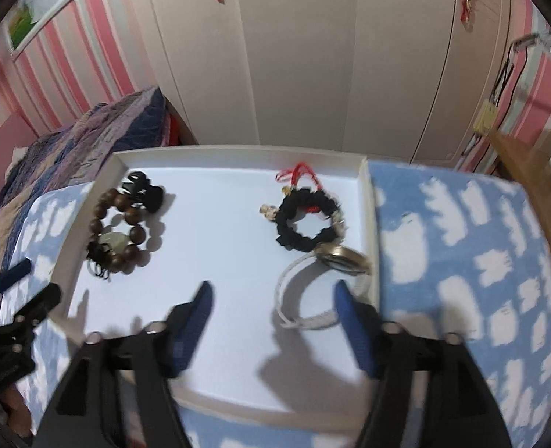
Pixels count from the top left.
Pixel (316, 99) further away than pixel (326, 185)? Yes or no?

yes

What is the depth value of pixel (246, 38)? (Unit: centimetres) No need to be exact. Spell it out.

sixty-one centimetres

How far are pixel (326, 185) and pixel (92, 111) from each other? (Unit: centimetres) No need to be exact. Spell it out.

one hundred fifty-nine centimetres

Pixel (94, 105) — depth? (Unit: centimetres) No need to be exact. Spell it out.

one hundred twenty-seven centimetres

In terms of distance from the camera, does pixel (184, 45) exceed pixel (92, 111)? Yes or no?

no

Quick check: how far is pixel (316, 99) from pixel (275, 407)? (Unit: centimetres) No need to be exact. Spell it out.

ninety-nine centimetres

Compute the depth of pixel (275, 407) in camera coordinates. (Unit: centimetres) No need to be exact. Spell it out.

fourteen centimetres

